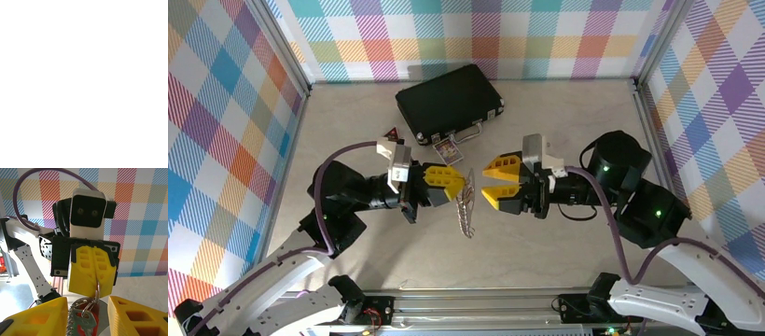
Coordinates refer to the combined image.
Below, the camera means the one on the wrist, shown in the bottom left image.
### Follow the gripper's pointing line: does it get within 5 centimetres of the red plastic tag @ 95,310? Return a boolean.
True

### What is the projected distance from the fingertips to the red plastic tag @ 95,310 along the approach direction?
2 centimetres.

